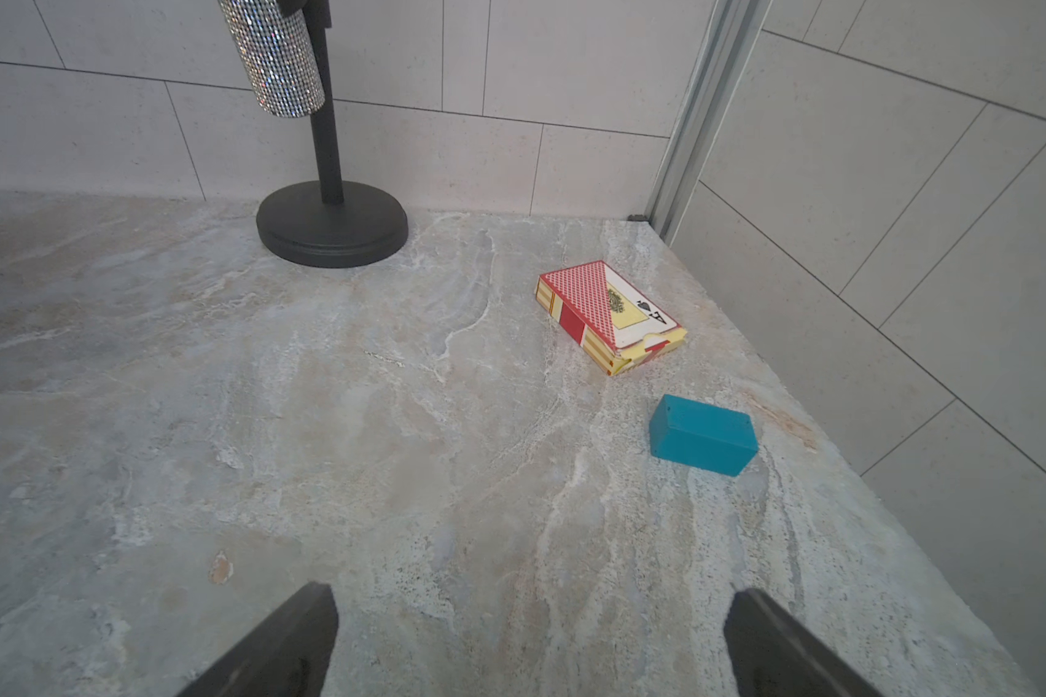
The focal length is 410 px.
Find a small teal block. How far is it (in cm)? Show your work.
Position in the image: (702, 434)
Edge pixels: (696, 467), (712, 405)
Apparent size = √((712 − 696)² + (467 − 405)²) = 64 px
True size ≈ 3.6 cm
Distance from the camera = focal length × true size ÷ apparent size = 410 × 3.6 ÷ 64 = 23.1 cm
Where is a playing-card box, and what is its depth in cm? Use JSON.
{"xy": [609, 315], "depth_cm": 30.9}
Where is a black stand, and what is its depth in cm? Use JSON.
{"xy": [330, 223], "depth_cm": 33.9}
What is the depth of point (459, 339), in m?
0.291
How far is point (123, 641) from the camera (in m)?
0.150
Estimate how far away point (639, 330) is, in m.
0.306
